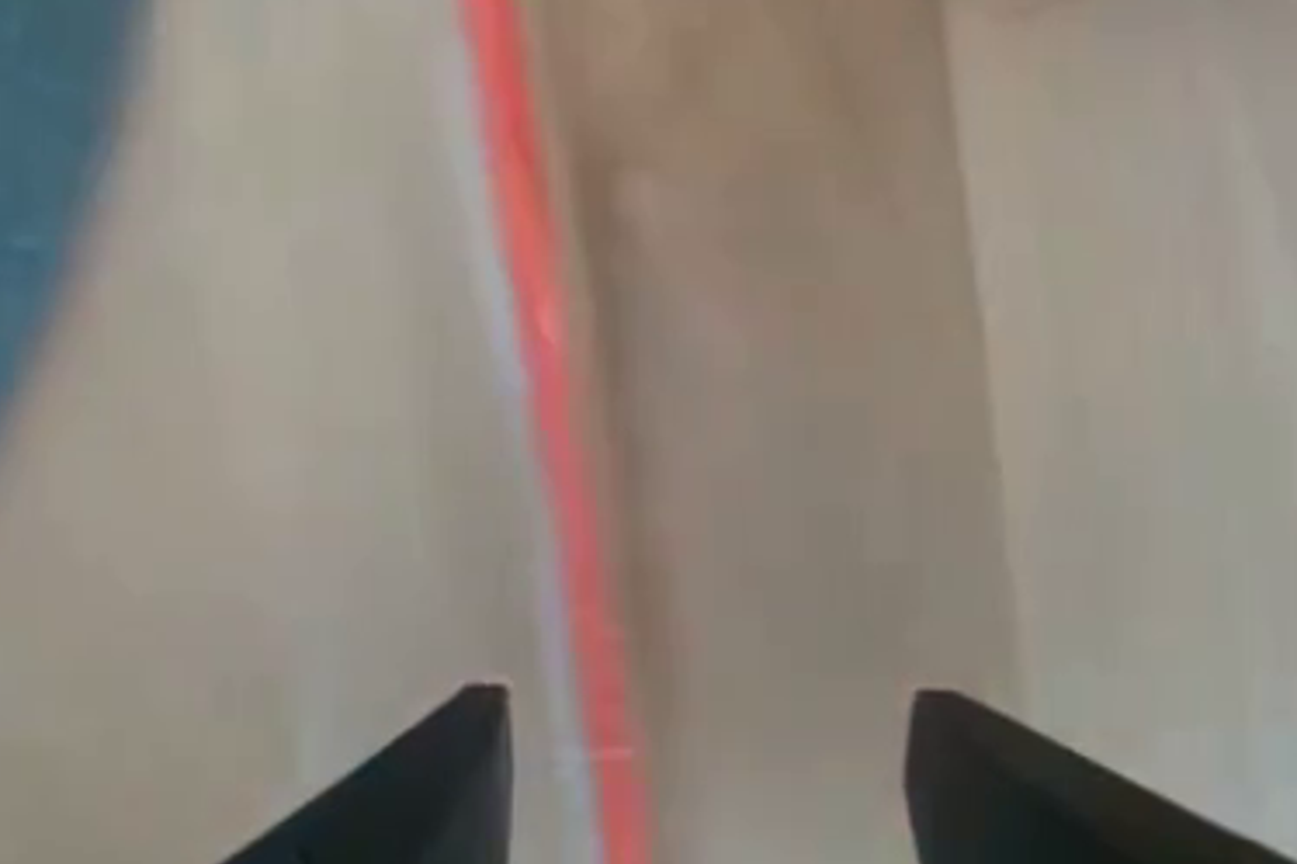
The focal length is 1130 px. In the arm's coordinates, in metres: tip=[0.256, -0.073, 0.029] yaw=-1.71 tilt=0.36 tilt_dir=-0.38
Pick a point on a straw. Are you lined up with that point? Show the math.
Straw: at (556, 543)
Spot straight below the gripper: (621, 685)
Offset right in the image ≈ -0.010 m
Offset up in the image ≈ 0.022 m
Image right, in the arm's axes = (cos(yaw), sin(yaw)) = (cos(-1.71), sin(-1.71)) = (-0.139, -0.990)
Image up, in the arm's axes = (-sin(yaw), cos(yaw)) = (0.990, -0.139)
Move = offset right * image right + offset up * image up = -0.010 * (-0.139, -0.990) + 0.022 * (0.990, -0.139) = (0.023, 0.007) m
Target = tip + move = (0.256, -0.073) + (0.023, 0.007) = (0.279, -0.066) m
Length of the move = sqrt(0.023^2 + 0.007^2) = 0.024 m
Lined up (within 0.02 m)? 0.024 >= 0.02, so no
